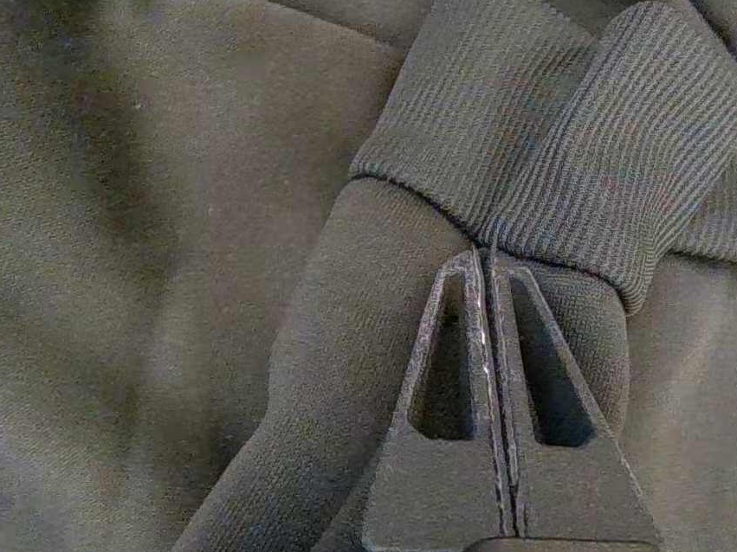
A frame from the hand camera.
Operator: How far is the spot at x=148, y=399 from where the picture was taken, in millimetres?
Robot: It's about 136 millimetres away.
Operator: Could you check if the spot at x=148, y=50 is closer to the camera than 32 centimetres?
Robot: Yes
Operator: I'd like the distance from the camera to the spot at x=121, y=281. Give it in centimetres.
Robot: Somewhere near 13.8 centimetres.
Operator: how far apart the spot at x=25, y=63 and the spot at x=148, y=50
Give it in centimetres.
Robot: Somewhere around 2.5 centimetres.
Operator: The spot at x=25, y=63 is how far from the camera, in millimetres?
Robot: Its depth is about 134 millimetres.
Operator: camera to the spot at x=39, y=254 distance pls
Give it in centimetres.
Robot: Looks like 13.2 centimetres.
